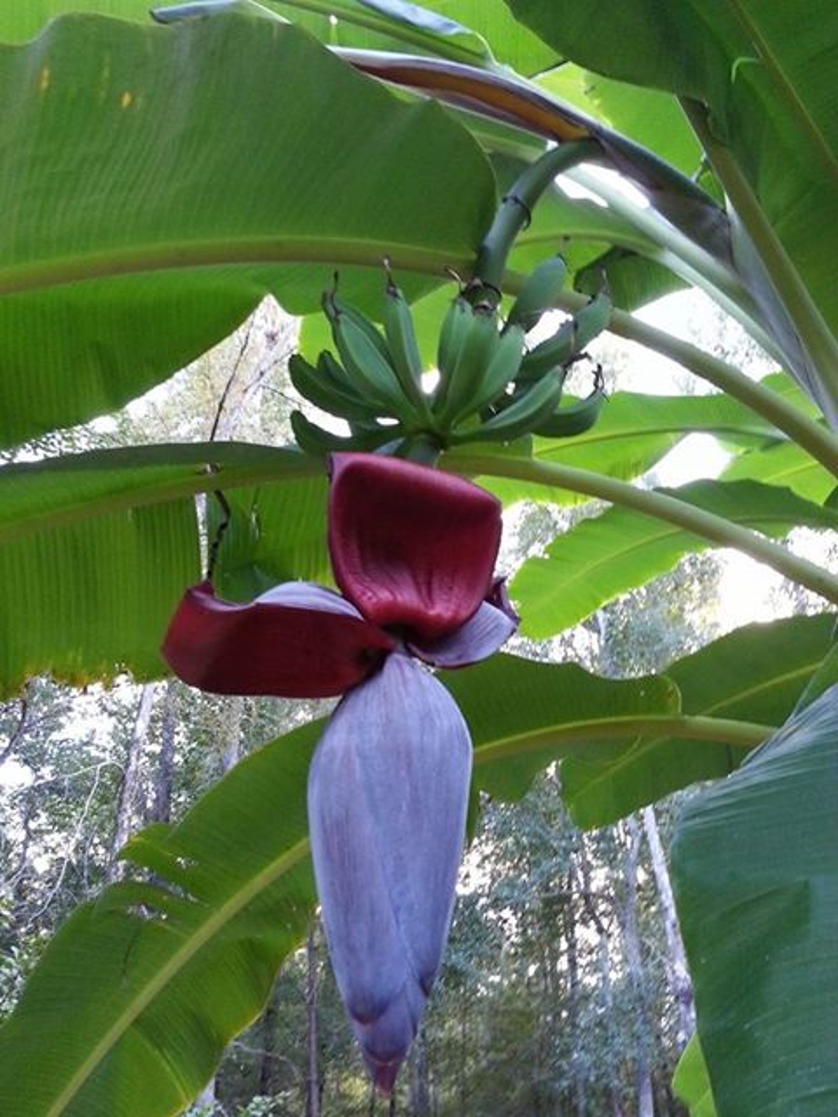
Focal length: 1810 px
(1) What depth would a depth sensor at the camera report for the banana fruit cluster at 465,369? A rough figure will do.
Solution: About 104 centimeters
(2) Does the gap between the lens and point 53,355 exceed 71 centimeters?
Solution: Yes
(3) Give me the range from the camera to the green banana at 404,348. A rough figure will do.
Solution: About 108 centimeters
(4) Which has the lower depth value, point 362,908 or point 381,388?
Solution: Point 362,908
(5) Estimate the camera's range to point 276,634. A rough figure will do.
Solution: About 90 centimeters
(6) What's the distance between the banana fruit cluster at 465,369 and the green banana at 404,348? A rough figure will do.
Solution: About 6 centimeters
